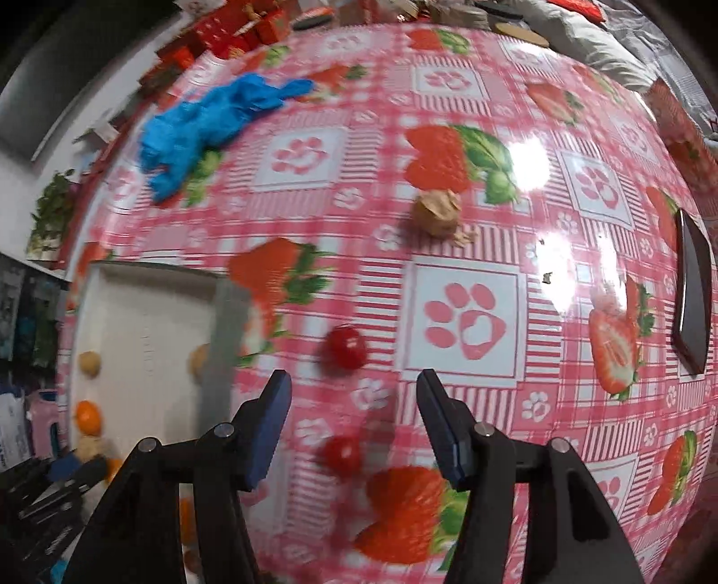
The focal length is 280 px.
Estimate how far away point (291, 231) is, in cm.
18.5
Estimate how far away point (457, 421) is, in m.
0.08
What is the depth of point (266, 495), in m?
0.14
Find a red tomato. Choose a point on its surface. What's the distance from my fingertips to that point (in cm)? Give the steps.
Where the fingertips would meet: pixel (354, 383), depth: about 12.9 cm
Red tomato: pixel (345, 341), depth: about 15.1 cm
Forward = object depth - fingertip depth = 15.1 - 12.9 = 2.2 cm
Right of the fingertips: about -0.5 cm
Down from the fingertips: about -1.8 cm
Total distance = sqrt(forward^2 + right^2 + down^2) = sqrt(2.2^2 + (-0.5)^2 + (-1.8)^2) = 2.9 cm
